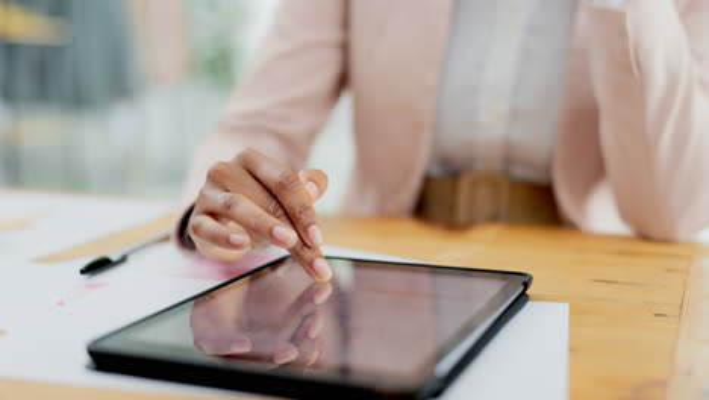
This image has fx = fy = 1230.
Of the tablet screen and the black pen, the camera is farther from the black pen.
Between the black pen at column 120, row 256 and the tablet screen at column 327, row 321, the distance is 9.9 in.
